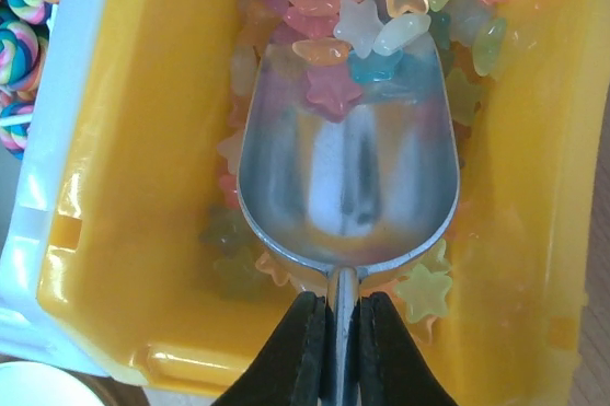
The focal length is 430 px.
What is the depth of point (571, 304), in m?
0.093
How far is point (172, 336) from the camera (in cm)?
13.3
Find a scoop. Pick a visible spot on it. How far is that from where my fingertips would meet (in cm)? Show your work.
Where the fingertips would meet: at (344, 317), depth ≈ 9.5 cm
Scoop: at (347, 198), depth ≈ 11.3 cm
Forward = object depth − fingertip depth = 11.3 − 9.5 = 1.8 cm
Right of the fingertips ≈ 0.1 cm
Down from the fingertips ≈ -2.5 cm
Distance = √(forward² + right² + down²) = √(1.8² + 0.1² + (-2.5)²) = 3.1 cm
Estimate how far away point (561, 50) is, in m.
0.107
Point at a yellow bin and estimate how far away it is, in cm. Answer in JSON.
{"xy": [131, 286], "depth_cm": 11.9}
